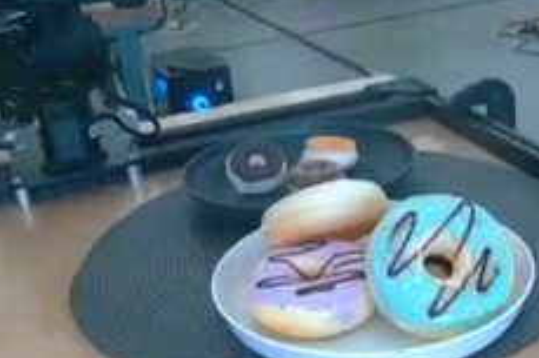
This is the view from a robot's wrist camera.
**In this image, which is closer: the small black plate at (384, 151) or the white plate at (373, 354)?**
white plate

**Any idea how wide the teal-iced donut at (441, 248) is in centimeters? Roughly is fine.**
8

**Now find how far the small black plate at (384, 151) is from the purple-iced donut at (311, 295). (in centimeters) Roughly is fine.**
26

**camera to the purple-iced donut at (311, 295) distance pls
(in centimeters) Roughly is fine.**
43

